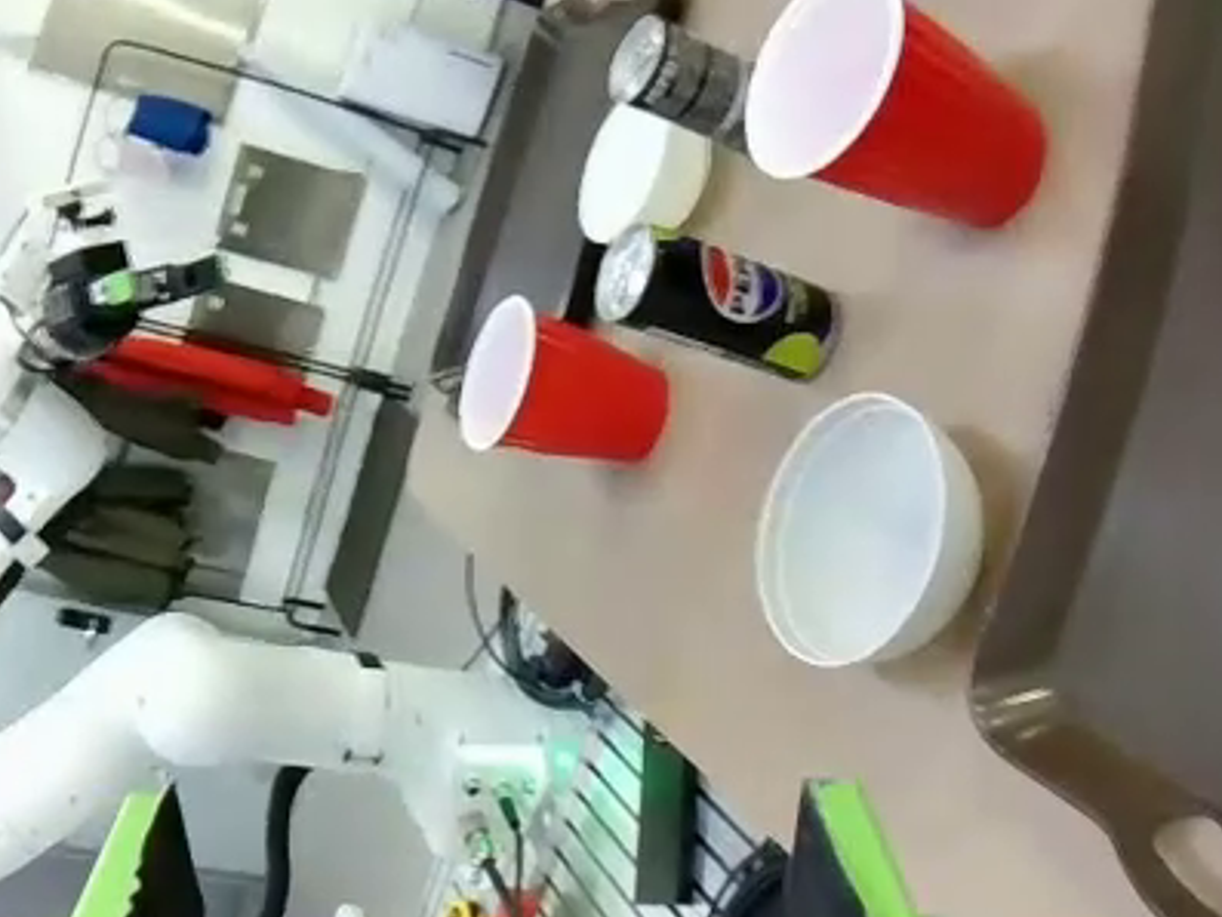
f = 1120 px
Q1. If a curtain were drawn across the photo starting from the left edge, would the cup at (875, 103) be hidden before the centre is?
1. no
2. yes
A1. 1

Q2. Would turning the camera to the left make the small white bowl at (869, 540) drift toward the edge of the frame?
1. no
2. yes
A2. 2

Q3. Would the small white bowl at (869, 540) appear on the left or right if this photo were shown unmirrored?
1. left
2. right
A3. 2

